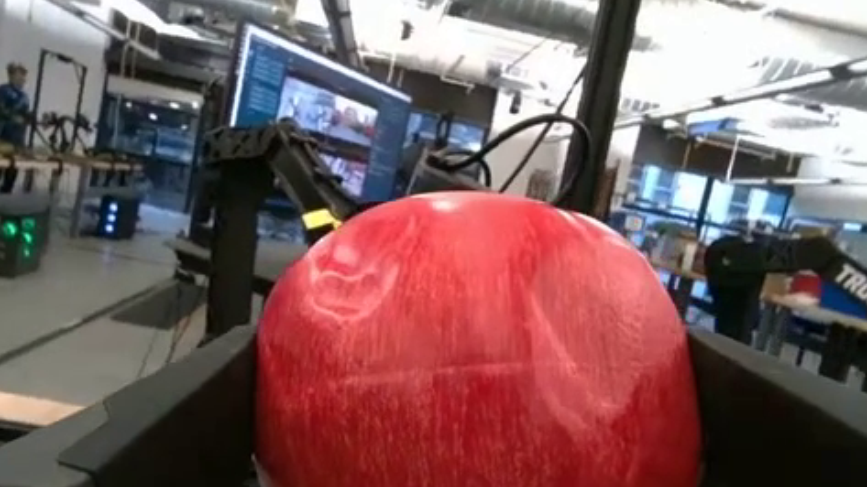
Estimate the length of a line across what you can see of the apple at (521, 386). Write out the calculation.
Physical size ~ 6.8 cm
Opposite edges: (257, 386), (693, 386)
Size in the image = 693 - 257 = 436 px
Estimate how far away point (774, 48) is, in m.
4.180
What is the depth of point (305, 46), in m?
1.458
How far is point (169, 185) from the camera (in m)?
5.743
